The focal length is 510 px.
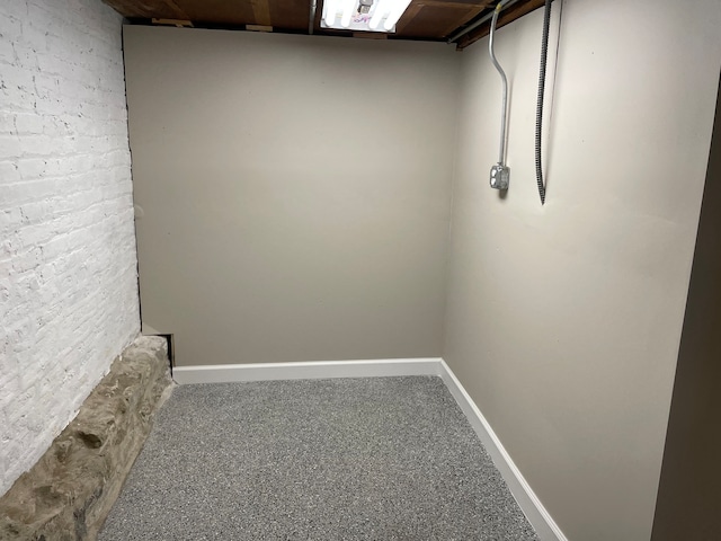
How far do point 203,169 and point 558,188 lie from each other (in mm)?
1960

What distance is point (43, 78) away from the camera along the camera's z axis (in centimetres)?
189

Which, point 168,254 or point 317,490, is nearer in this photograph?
point 317,490

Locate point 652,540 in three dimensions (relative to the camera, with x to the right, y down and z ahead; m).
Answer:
(0.78, 0.72, 1.38)

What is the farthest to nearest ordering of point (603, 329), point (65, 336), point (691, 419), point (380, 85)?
1. point (380, 85)
2. point (65, 336)
3. point (603, 329)
4. point (691, 419)

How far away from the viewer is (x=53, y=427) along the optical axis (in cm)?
195

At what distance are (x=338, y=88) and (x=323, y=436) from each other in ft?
6.28

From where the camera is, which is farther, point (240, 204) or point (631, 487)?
point (240, 204)

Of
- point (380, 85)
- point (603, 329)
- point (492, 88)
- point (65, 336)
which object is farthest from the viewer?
point (380, 85)

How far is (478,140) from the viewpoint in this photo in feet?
8.88

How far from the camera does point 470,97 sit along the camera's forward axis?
2834mm

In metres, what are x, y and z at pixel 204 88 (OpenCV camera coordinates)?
(-0.86, -1.01, 2.85)

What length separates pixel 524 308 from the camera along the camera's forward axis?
2141 mm

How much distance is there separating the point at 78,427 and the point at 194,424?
0.73 meters

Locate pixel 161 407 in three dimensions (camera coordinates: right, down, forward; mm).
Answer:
(-1118, 770, 2893)

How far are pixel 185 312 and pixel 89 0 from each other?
1675 millimetres

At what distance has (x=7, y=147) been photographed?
1.64 metres

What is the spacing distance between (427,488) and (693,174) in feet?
5.37

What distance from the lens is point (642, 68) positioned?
1.40 metres

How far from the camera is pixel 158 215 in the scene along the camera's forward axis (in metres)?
2.96

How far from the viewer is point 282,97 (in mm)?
2910

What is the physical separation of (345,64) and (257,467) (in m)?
2.17

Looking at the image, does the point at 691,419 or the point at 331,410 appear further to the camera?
the point at 331,410
